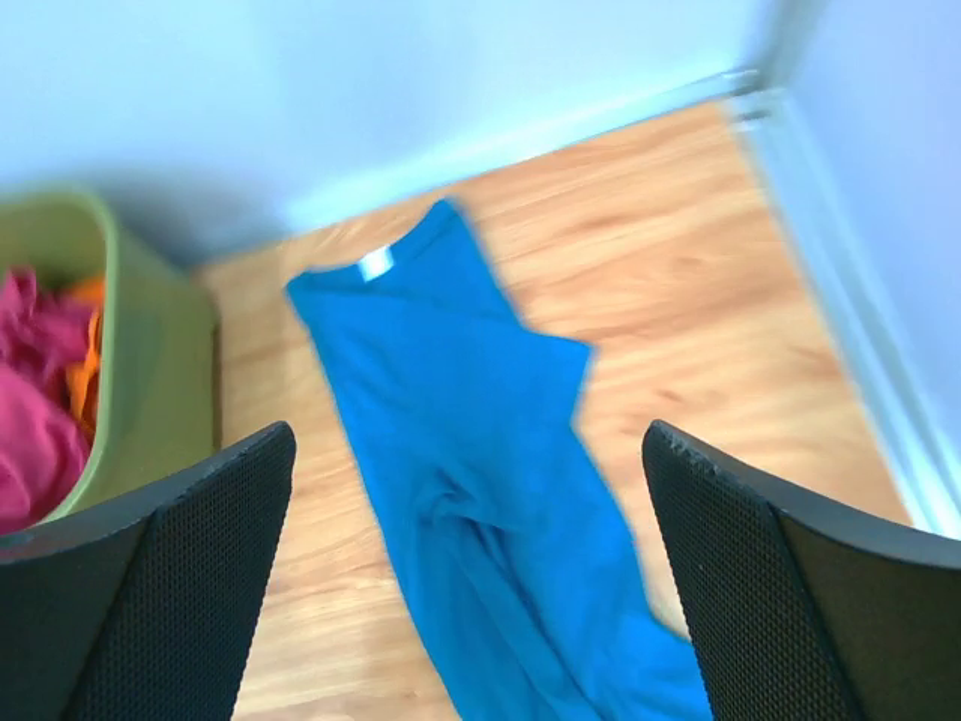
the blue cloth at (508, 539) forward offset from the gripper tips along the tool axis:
0.114 m.
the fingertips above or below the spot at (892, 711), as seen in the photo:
Above.
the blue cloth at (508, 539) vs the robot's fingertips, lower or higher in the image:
Lower.
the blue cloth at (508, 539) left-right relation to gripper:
Right.
